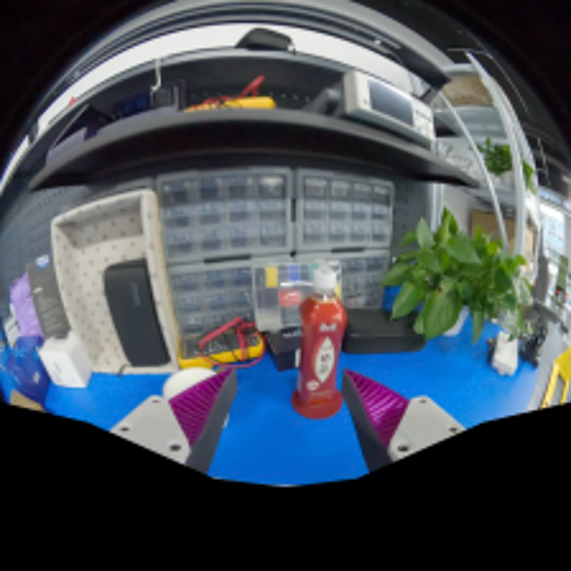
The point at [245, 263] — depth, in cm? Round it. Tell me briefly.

Somewhere near 47 cm.

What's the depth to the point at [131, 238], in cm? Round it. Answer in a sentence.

That's 36 cm.

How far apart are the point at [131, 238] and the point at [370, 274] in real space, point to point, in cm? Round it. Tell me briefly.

Estimated: 59 cm.

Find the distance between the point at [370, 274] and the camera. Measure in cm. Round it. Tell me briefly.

58 cm or so.

